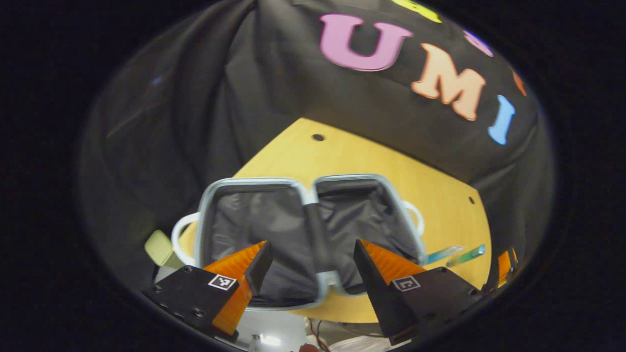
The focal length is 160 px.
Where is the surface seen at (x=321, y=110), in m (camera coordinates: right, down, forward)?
(0.035, -0.312, 0.619)

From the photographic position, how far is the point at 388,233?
0.345m

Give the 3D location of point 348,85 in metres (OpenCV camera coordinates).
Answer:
(0.128, -0.377, 0.488)

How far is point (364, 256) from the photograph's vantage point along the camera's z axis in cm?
10.6

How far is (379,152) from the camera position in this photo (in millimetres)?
610

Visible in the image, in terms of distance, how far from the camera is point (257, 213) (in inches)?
11.87

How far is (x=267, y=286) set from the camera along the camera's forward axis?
0.196 metres

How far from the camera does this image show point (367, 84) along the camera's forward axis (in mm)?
457

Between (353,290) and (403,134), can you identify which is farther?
(403,134)

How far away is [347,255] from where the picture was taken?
0.295 metres

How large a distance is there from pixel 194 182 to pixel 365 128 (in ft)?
2.820

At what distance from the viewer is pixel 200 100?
487 millimetres

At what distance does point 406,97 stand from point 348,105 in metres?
0.231

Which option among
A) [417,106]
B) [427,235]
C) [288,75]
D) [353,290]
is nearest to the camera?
[353,290]

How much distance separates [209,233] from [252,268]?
21.5 centimetres

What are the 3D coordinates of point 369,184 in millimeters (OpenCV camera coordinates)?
(153, 26, 414)

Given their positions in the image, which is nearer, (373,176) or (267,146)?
(373,176)

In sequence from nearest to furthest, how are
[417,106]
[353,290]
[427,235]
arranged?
[353,290]
[427,235]
[417,106]

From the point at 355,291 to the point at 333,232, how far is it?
158 millimetres

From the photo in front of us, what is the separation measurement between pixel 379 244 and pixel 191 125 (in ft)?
2.732

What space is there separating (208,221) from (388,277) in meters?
0.303

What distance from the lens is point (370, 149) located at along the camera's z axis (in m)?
0.612

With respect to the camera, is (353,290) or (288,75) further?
(288,75)
